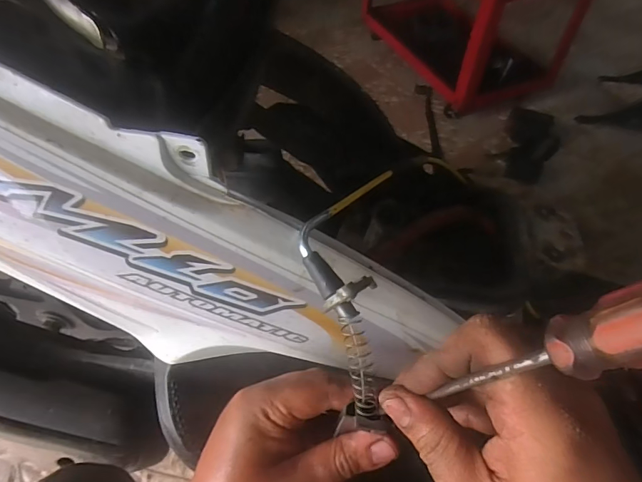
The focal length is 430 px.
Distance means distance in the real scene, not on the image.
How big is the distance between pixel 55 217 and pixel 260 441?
0.154m

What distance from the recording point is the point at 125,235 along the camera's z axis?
8.78 inches

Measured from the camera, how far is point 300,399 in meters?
0.233

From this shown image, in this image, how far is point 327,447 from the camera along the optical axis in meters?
0.233

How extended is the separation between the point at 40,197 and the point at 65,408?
12.48 inches

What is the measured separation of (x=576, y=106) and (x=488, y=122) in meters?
0.286

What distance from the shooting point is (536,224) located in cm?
38.5

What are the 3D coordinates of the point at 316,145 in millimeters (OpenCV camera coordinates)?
(-5, -107, 485)

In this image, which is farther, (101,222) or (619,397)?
(619,397)

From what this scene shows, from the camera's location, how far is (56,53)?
0.216 m

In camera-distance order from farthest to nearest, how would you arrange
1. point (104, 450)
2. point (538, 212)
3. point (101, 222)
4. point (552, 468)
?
point (104, 450), point (538, 212), point (101, 222), point (552, 468)

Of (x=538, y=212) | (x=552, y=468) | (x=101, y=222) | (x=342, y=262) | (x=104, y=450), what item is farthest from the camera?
(x=104, y=450)

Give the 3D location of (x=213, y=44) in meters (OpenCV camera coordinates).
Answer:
(-0.068, -0.124, 0.273)

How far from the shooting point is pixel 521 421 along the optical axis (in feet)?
0.536

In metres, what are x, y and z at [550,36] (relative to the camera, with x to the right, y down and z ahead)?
(0.824, -0.734, 1.555)

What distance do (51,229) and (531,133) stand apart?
121.5 cm

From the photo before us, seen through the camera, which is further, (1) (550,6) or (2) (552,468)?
(1) (550,6)

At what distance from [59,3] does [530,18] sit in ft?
5.807

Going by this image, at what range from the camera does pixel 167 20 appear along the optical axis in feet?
0.813

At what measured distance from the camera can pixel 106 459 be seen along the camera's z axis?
1.461 ft

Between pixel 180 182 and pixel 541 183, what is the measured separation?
1.102 m

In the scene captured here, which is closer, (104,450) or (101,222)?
(101,222)

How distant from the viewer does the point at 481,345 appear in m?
0.173
